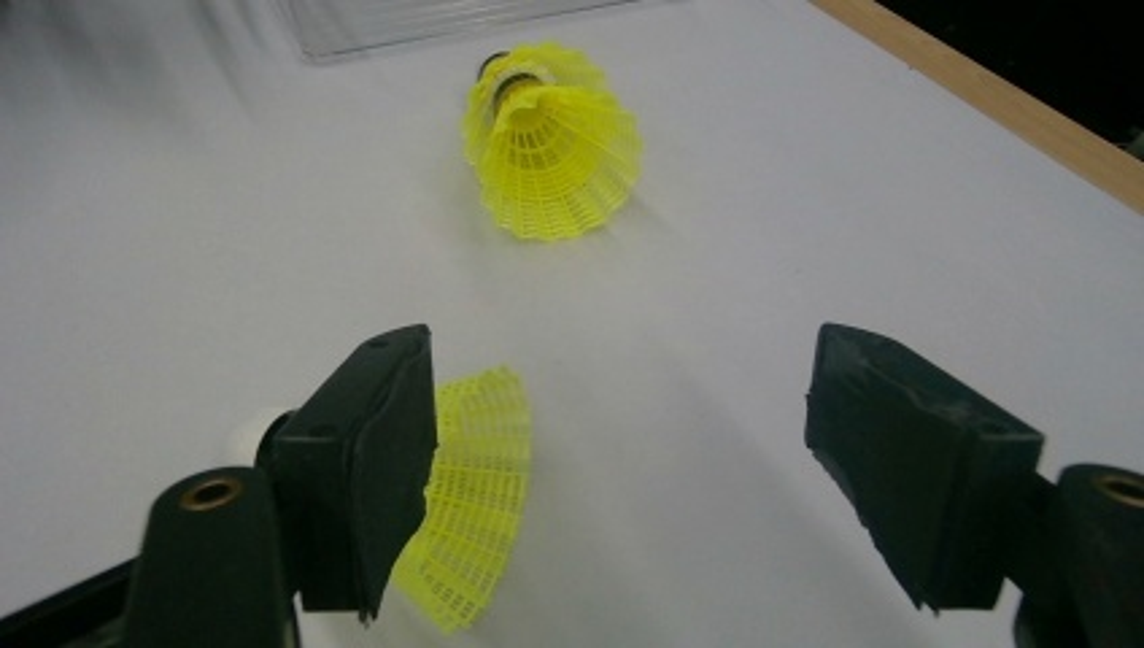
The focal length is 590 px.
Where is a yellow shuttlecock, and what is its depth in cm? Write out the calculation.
Location: (554, 144)
Edges: (519, 47), (584, 230)
Size in the image = √((584 - 519)² + (230 - 47)²) = 194 px
Actual size ≈ 7.9 cm
Distance from the camera = focal length × actual size / size in the image = 590 × 7.9 / 194 = 24.0 cm
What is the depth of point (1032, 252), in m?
0.275
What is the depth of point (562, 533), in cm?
17.8
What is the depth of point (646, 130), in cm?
29.6
